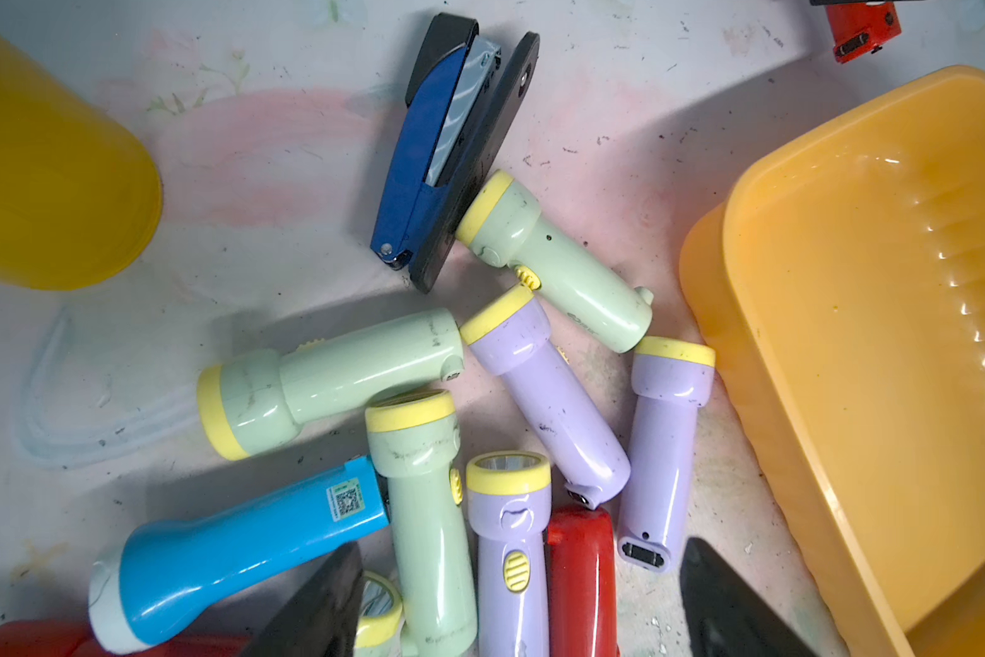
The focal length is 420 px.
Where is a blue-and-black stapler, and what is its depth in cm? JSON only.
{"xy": [461, 116], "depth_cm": 24.3}
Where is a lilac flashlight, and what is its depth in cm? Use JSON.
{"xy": [671, 366], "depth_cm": 23.8}
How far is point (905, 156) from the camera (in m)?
0.32
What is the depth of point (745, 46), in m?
0.32
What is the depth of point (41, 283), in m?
0.20
